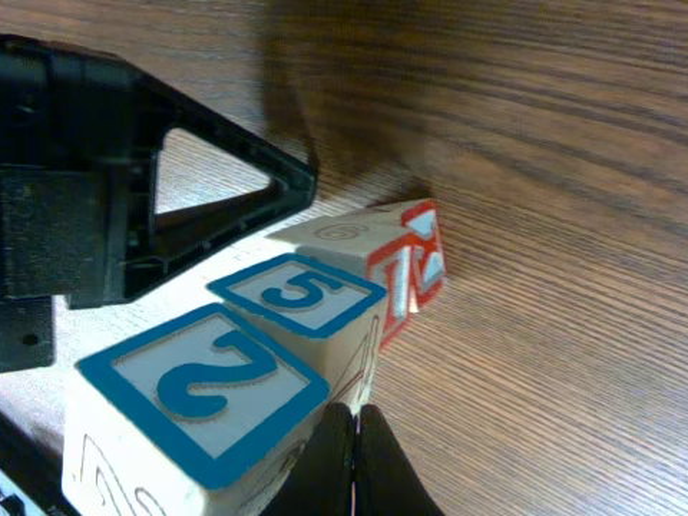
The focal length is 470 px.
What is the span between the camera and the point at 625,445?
14.7 centimetres

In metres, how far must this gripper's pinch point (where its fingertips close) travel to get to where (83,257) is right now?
0.067

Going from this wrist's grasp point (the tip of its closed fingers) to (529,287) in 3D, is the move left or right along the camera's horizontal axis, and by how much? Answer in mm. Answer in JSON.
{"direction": "right", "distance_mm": 59}

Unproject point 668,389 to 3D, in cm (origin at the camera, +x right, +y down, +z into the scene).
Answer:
(9.7, 3.9, 13.6)

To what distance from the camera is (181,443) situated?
72mm

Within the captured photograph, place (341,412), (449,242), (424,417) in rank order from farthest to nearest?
(424,417)
(449,242)
(341,412)

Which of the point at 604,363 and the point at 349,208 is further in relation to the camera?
the point at 349,208

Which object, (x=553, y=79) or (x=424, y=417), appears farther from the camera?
(x=424, y=417)

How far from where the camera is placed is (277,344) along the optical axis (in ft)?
0.317

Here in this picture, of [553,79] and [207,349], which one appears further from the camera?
[553,79]

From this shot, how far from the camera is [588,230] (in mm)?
137

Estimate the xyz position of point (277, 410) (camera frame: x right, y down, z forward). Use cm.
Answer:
(-1.2, 2.7, 8.2)

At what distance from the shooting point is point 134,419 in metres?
0.075

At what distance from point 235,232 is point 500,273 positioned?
3.57 inches

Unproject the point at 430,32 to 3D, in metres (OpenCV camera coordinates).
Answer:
(0.027, -0.071, 0.146)

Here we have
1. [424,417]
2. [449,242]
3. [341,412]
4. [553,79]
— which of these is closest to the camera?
[341,412]

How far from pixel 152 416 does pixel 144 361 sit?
0.014 meters

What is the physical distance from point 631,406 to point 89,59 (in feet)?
0.563

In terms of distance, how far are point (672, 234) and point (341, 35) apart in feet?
0.398

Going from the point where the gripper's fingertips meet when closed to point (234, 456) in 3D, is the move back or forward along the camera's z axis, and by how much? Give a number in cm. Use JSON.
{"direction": "back", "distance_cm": 2.3}

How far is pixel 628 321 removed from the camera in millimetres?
137

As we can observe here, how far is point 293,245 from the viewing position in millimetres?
128

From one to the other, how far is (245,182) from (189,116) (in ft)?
0.232

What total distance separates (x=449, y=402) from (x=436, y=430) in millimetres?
15

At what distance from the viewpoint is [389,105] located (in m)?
0.159

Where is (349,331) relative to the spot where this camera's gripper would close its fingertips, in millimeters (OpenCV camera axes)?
(0, -18, 7)

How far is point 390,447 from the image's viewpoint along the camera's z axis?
7.2 cm
